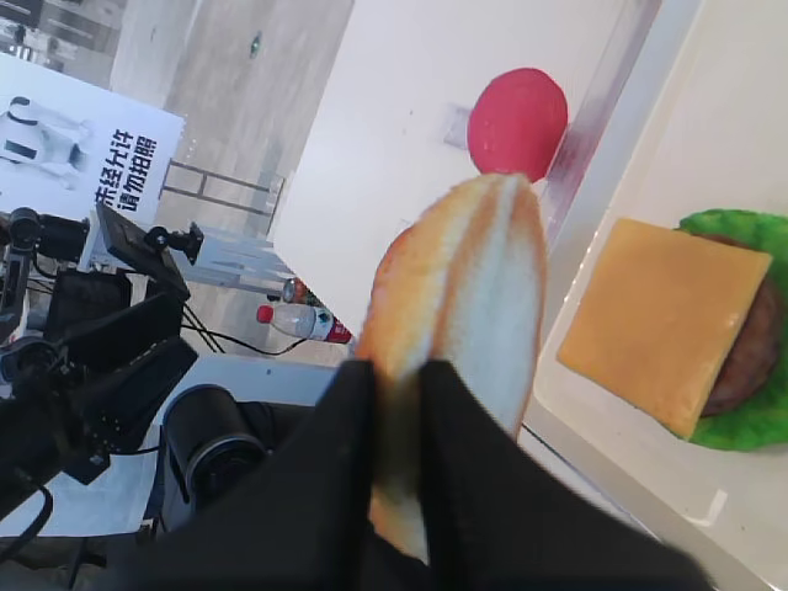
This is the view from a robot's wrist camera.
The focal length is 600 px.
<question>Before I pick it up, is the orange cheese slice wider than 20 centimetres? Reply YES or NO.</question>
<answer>NO.</answer>
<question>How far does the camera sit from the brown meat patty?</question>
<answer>27 centimetres.</answer>
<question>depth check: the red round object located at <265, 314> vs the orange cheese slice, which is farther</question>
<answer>The red round object.</answer>
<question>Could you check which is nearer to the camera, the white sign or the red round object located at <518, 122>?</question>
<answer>The red round object.</answer>
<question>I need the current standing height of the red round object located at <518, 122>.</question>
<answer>8 centimetres.</answer>
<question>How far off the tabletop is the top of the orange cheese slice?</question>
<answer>5 centimetres.</answer>
